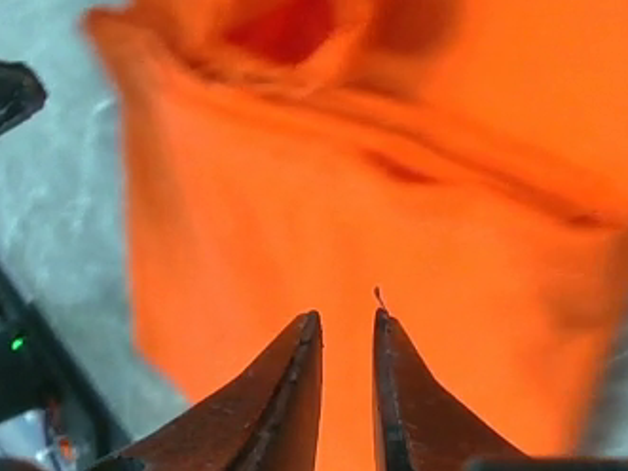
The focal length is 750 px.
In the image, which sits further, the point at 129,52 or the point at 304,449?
the point at 129,52

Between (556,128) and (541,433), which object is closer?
(556,128)

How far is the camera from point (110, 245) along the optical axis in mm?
394

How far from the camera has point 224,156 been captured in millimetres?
240

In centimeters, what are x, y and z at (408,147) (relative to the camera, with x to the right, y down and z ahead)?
(2.3, -2.1, 17.7)

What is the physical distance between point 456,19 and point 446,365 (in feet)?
0.290

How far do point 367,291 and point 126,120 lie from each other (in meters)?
0.138

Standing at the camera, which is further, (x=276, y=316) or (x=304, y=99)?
(x=276, y=316)

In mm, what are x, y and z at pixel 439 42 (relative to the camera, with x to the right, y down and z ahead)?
(28, -43, 166)

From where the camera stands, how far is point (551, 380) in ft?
0.559

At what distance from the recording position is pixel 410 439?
0.277ft

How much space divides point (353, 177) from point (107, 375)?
0.322 meters

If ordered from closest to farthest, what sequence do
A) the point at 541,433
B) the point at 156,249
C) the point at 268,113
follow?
the point at 541,433
the point at 268,113
the point at 156,249

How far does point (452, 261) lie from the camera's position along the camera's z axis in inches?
7.10

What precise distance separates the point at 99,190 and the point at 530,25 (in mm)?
280

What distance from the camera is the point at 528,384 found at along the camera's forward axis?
177 mm

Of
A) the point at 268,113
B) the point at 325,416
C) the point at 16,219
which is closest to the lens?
the point at 268,113

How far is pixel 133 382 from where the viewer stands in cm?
43.4

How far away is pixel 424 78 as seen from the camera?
172 millimetres

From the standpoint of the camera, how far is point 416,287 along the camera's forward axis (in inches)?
7.68

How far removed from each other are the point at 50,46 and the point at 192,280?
0.515 ft

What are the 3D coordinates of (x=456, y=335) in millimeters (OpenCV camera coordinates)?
(37, 26, 190)

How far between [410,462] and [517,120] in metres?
0.099
